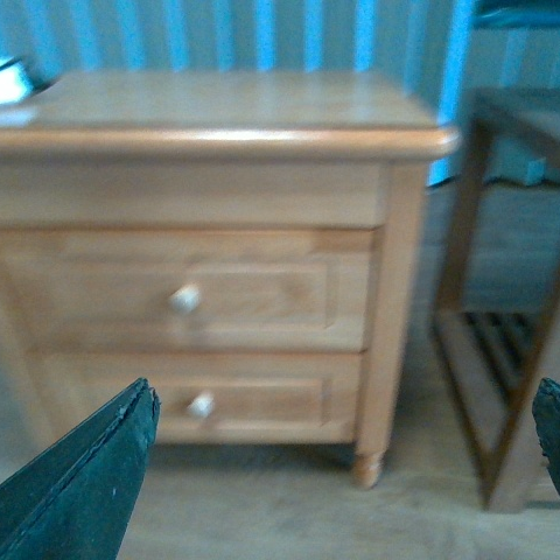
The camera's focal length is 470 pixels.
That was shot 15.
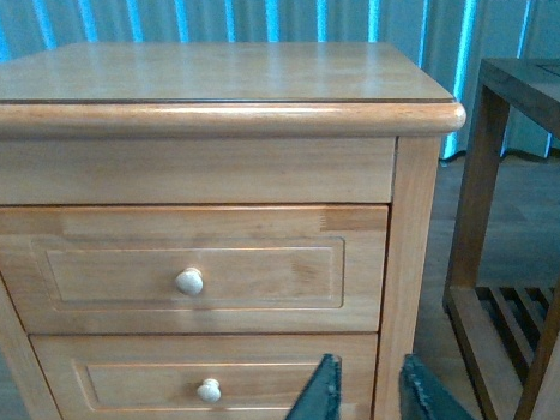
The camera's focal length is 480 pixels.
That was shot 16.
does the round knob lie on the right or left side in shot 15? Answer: Left.
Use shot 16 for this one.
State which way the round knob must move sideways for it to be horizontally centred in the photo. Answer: Right.
